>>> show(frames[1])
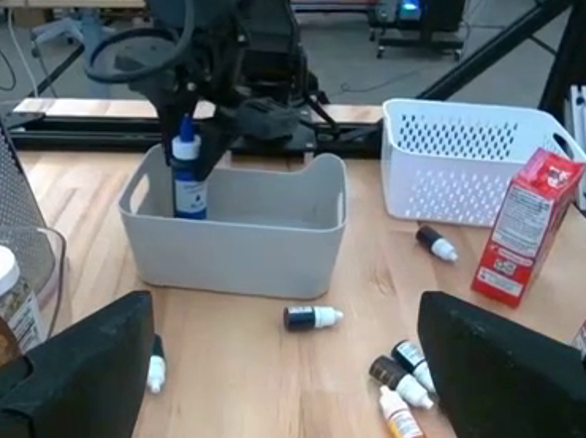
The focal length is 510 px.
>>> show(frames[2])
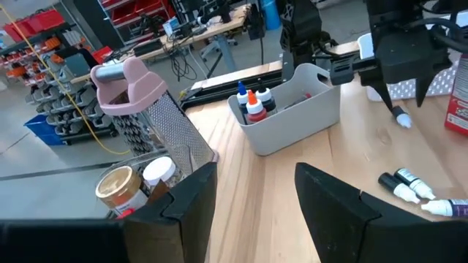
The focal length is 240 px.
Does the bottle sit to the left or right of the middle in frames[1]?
left

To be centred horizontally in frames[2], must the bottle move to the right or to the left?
left

